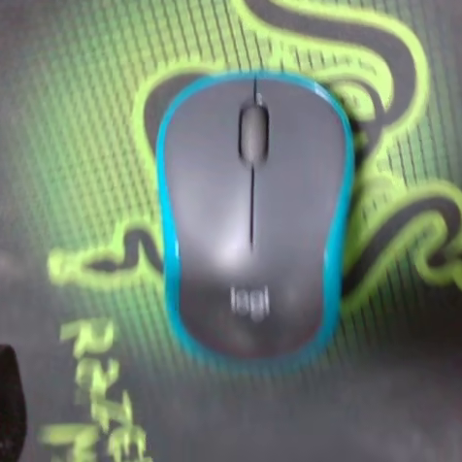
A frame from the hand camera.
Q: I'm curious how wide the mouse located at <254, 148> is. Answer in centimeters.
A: approximately 5.3 centimeters
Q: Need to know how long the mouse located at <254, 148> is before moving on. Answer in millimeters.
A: approximately 83 millimeters
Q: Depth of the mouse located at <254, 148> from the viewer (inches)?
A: approximately 6.5 inches
